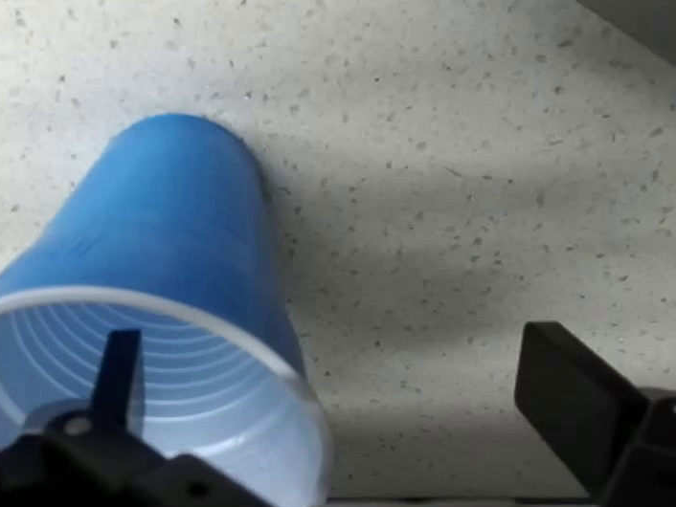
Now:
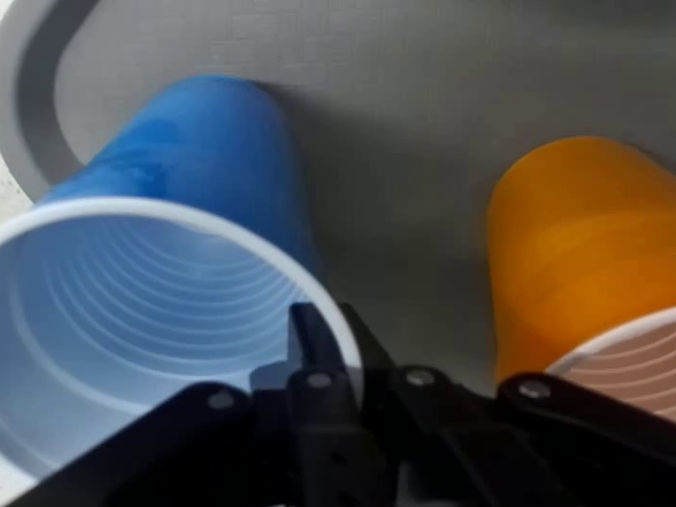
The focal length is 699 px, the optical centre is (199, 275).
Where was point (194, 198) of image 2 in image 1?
moved
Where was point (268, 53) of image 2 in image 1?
out of view
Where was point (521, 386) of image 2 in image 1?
on the gripper
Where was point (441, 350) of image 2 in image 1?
out of view
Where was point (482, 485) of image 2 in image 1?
on the gripper
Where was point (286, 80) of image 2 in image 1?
out of view
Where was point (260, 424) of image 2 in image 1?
on the gripper
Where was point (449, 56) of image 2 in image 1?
out of view
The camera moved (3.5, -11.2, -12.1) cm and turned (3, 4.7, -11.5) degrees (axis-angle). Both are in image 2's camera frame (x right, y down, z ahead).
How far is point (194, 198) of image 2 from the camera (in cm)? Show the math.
Same point in image 1: it moved, so can't triangulate
Depth ≈ 13.2 cm
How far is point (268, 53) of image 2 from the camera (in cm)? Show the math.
Same point in image 1: out of view, so can't triangulate
Depth ≈ 24.1 cm
